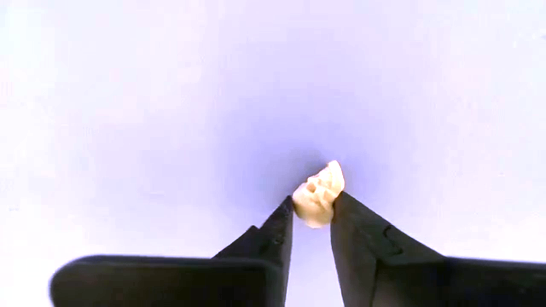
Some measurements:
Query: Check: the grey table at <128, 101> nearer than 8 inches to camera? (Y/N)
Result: Y
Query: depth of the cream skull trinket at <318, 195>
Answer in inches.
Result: The depth is 3.8 inches.
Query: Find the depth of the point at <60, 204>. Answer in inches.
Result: Estimated at 4.1 inches.
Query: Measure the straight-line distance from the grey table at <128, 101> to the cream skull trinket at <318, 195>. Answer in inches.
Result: My estimate is 2.9 inches.
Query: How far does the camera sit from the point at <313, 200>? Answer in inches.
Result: The depth is 3.8 inches.
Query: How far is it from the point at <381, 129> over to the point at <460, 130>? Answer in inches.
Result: I'd say 1.2 inches.
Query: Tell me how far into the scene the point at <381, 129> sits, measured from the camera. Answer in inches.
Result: Roughly 3.9 inches from the viewpoint.
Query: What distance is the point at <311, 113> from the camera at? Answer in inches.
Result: 3.8 inches from the camera.
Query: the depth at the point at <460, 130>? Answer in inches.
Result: The camera is 4.0 inches from the point at <460, 130>.
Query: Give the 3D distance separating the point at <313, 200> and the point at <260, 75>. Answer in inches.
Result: Estimated: 1.9 inches.
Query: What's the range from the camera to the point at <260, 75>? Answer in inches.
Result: Roughly 3.7 inches.
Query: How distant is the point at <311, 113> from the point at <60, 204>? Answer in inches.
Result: They're about 4.0 inches apart.
